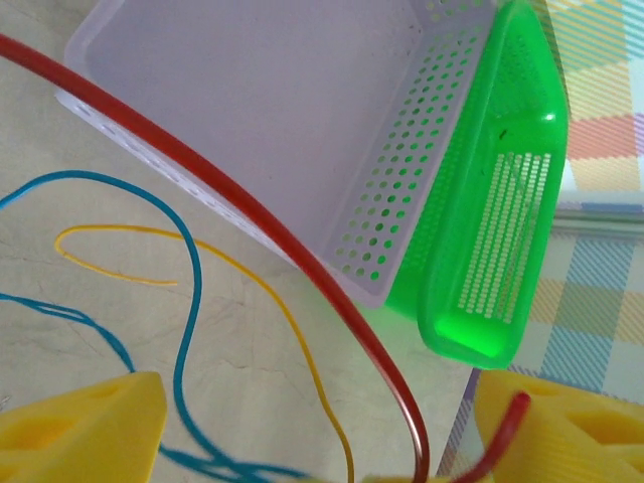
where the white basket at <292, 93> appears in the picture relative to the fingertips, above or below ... Above
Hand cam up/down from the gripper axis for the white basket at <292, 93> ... Up
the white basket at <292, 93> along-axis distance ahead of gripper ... 0.280 m
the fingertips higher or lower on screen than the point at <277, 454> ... Higher
